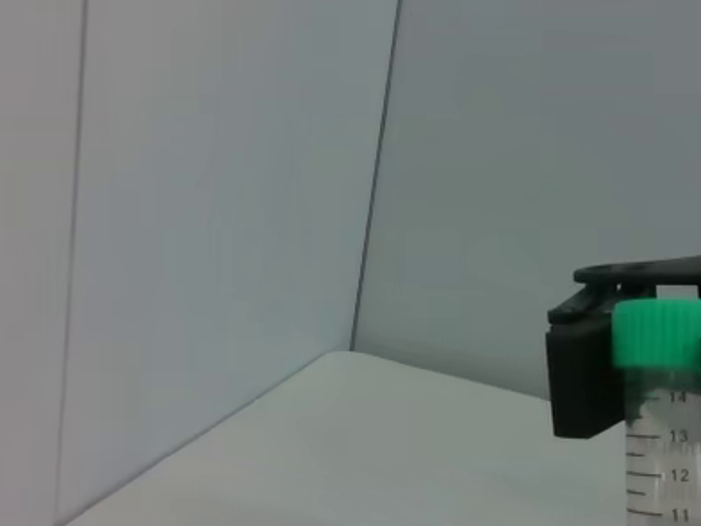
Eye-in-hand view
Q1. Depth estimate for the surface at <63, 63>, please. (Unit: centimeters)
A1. around 47cm

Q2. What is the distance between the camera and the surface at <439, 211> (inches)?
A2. around 33in

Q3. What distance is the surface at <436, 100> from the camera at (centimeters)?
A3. around 81cm

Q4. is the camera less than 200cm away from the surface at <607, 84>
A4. yes

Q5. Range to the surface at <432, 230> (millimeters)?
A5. around 834mm

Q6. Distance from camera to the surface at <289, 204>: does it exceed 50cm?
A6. yes

